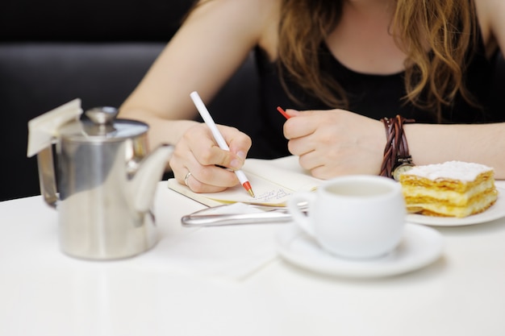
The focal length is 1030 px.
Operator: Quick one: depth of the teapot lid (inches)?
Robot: 36.6 in
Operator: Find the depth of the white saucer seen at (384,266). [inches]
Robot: 35.6 in
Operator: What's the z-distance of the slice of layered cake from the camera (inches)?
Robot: 40.8 in
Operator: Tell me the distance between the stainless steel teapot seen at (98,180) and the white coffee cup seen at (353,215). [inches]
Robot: 9.0 in
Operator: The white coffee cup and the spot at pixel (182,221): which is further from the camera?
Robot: the spot at pixel (182,221)
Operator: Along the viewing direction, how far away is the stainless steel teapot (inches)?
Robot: 36.2 in
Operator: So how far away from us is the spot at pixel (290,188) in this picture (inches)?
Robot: 46.0 in
